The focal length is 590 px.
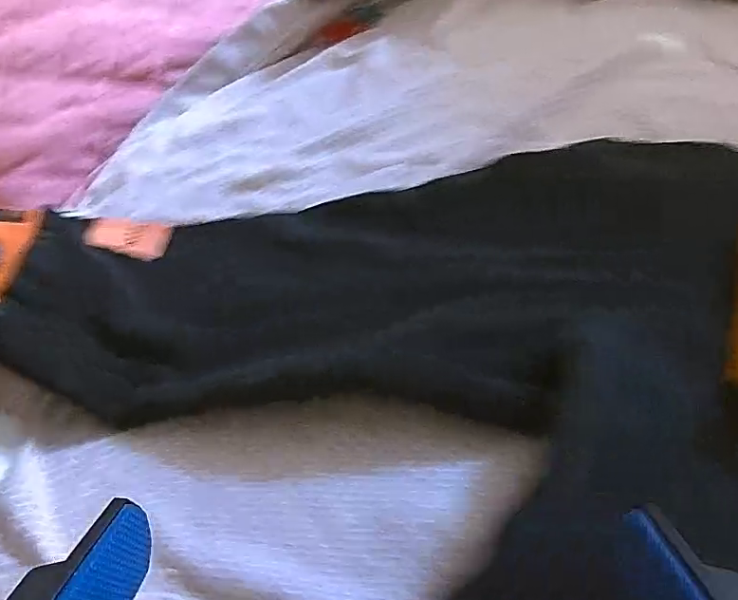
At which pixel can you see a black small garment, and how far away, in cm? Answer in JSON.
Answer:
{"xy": [390, 303], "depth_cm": 22.5}

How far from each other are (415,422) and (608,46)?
29.1 cm

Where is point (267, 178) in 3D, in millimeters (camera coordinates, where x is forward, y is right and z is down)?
(334, -60, -72)

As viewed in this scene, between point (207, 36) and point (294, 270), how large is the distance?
1.096ft

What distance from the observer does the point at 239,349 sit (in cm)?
22.3

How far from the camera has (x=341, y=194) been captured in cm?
30.7

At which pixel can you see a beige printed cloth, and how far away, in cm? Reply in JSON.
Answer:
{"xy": [580, 56], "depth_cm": 33.6}

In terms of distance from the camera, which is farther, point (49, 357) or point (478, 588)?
point (49, 357)

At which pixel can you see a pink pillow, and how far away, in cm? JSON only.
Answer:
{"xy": [86, 9], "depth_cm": 43.4}

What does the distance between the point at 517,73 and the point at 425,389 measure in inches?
9.71

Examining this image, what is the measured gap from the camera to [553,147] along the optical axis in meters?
0.28

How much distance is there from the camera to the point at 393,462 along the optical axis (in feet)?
0.59

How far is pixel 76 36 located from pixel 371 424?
440mm

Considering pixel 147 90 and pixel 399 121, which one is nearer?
pixel 399 121

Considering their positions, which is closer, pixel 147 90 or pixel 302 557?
pixel 302 557

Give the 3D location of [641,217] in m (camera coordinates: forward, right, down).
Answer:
(0.216, 0.110, -0.035)

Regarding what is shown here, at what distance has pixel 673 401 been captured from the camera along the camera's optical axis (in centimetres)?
15.6

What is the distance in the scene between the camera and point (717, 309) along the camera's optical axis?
0.581 feet

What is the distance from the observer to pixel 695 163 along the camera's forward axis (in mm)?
229

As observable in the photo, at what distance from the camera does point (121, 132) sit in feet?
1.46
